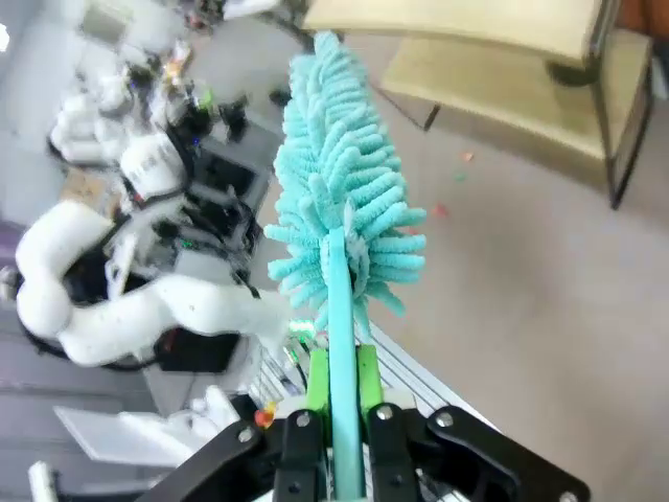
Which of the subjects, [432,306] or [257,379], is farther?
[257,379]

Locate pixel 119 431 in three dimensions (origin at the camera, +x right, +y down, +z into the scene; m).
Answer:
(-0.579, 0.469, 0.822)

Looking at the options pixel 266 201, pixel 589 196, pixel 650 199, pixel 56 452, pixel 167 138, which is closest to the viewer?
pixel 650 199

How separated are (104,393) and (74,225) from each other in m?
3.39

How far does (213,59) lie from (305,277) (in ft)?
14.70

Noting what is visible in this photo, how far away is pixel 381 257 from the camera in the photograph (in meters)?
0.18

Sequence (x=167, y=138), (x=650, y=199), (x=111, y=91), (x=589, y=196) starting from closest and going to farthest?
(x=650, y=199) → (x=589, y=196) → (x=167, y=138) → (x=111, y=91)

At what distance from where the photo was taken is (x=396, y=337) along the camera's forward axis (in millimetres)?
665

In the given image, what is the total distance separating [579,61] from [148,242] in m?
2.37

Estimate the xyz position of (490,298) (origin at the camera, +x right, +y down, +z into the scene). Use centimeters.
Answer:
(25.0, 6.5, 56.1)

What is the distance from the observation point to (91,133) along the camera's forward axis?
1.70m

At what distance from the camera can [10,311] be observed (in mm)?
3057

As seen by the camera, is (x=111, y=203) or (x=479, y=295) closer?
(x=479, y=295)

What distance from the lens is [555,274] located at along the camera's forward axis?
0.49 m

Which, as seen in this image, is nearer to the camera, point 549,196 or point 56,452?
point 549,196

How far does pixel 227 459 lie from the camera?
90 millimetres

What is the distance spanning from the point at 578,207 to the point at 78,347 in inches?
35.28

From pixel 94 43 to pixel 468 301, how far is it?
19.461 ft

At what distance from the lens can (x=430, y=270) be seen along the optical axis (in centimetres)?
64.6

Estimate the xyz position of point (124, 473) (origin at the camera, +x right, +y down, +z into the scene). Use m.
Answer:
(-1.742, 1.795, 2.418)

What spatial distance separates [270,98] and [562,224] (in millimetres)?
2540

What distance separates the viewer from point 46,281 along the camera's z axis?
54.5 cm

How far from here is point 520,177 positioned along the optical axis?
1.830ft
